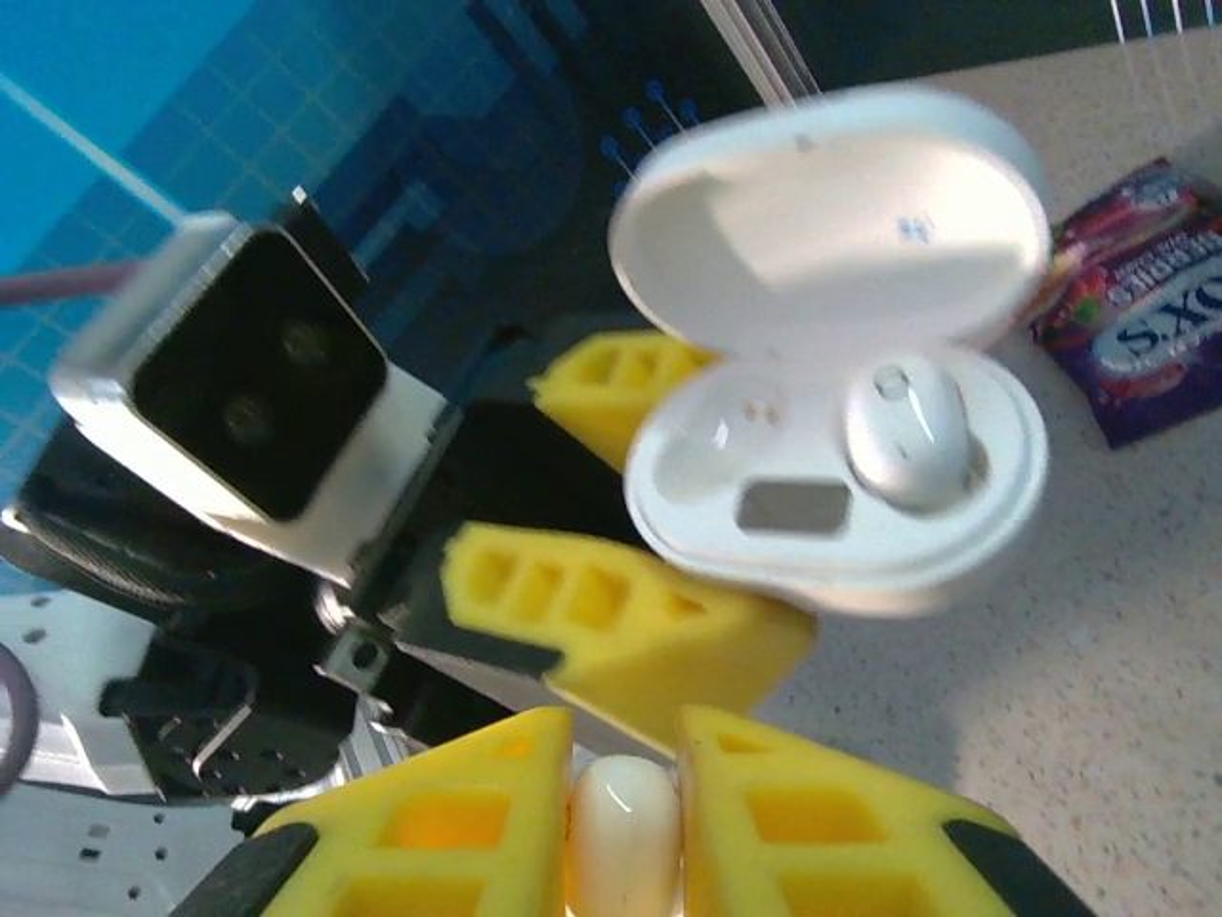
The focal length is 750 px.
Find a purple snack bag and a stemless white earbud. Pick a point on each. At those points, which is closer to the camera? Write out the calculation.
Purple snack bag: at (1127, 319), depth ~ 36.9 cm
Stemless white earbud: at (905, 419), depth ~ 9.5 cm
Compare the depths: 9.5 < 36.9
Closer to the camera: stemless white earbud
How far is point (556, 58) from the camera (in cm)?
67.7
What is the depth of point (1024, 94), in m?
0.573
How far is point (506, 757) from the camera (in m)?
0.076
